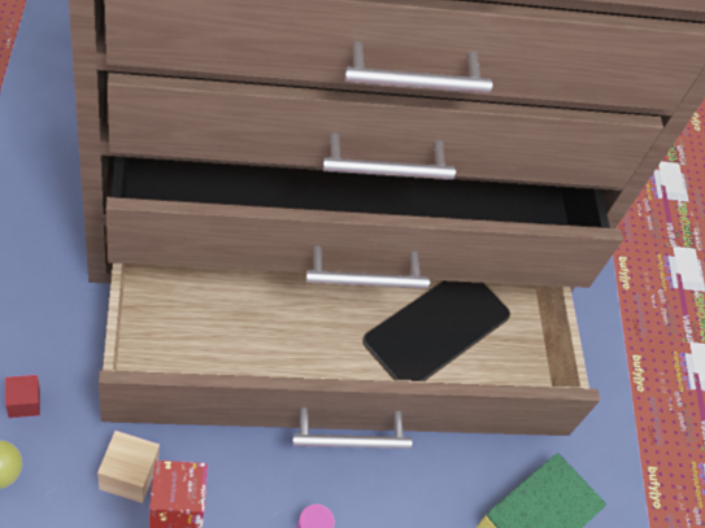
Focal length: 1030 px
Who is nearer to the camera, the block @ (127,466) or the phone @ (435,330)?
The block is closest.

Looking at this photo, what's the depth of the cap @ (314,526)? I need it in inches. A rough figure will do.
About 37 in.

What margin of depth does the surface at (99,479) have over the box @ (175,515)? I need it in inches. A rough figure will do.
By about 7 in.

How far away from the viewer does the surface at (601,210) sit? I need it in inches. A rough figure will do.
The camera is 38 in from the surface at (601,210).

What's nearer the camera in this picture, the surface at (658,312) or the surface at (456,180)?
The surface at (456,180), it seems.

